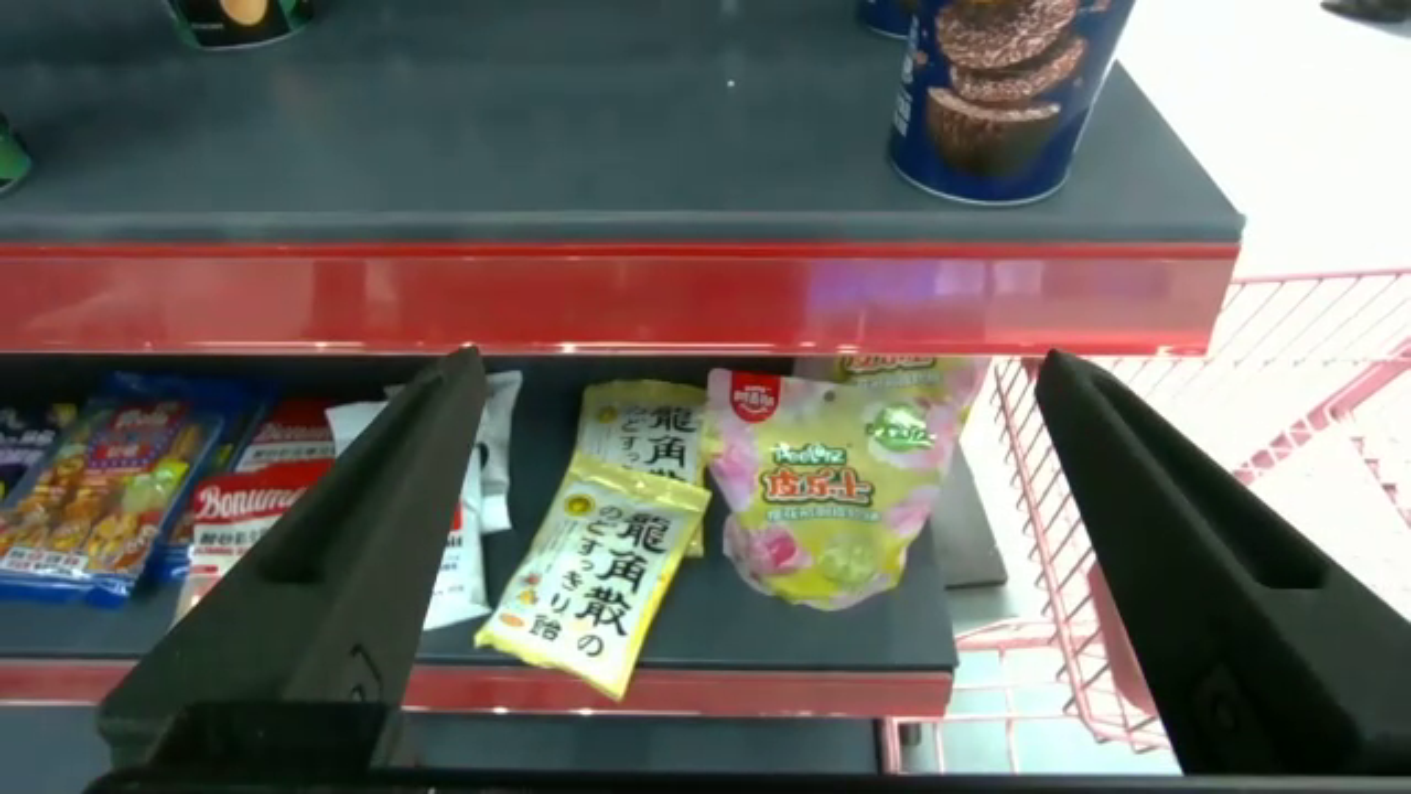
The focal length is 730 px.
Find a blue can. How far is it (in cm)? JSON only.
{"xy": [1004, 89], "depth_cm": 21.8}
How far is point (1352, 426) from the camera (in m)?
0.628
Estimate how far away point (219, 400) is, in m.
0.712
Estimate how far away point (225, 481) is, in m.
0.649
